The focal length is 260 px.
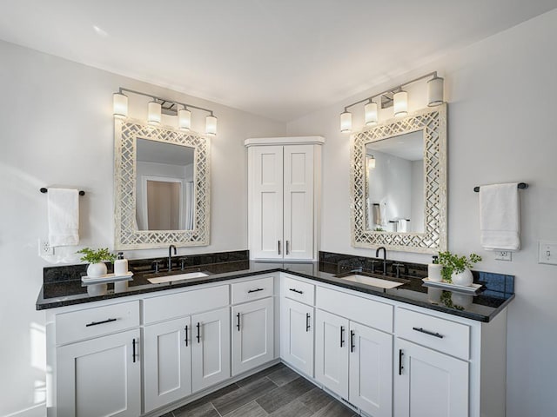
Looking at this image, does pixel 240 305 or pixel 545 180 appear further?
pixel 240 305

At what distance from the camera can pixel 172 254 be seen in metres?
2.39

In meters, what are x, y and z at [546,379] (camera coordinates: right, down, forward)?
(1.50, 0.96, 1.48)

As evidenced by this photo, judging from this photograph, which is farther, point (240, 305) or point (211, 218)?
point (211, 218)

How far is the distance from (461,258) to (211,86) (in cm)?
235

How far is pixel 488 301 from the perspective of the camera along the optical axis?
145 cm

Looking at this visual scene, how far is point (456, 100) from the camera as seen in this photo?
1.84m

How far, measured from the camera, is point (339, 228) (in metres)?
2.65

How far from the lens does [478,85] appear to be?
68.9 inches

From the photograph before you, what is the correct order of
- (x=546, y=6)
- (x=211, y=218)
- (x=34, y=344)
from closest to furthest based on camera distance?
1. (x=546, y=6)
2. (x=34, y=344)
3. (x=211, y=218)

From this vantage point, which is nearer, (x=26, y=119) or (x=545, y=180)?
(x=545, y=180)

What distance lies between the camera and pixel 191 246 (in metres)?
2.50

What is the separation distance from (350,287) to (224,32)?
1843 millimetres

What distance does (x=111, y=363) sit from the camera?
1591 mm

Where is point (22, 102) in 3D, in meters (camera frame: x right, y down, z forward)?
(-1.73, -0.72, 1.79)

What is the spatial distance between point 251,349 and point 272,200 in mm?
1414

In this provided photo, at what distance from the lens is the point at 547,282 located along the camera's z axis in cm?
148

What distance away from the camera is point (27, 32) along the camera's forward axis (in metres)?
1.66

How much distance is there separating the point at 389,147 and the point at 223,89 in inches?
62.1

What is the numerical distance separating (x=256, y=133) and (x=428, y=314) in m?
2.41

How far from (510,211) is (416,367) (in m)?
1.06

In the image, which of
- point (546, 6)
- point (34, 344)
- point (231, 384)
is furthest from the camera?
point (231, 384)

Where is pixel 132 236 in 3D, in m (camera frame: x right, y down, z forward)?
(-1.21, 0.23, 2.19)
